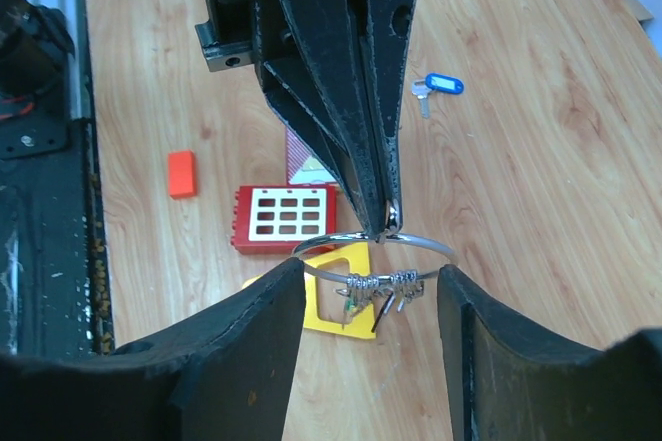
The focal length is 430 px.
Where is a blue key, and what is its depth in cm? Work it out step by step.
Location: (440, 83)
Edge pixels: (425, 79), (463, 88)
Size in the image = √((463 − 425)² + (88 − 79)²) = 39 px
Actual size ≈ 4.8 cm
Distance from the camera = focal length × actual size / size in the image = 430 × 4.8 / 39 = 52.9 cm
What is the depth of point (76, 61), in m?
0.506
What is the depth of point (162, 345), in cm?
8.0
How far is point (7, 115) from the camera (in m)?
0.464
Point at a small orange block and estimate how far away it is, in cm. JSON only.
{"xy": [181, 160], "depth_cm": 45.6}
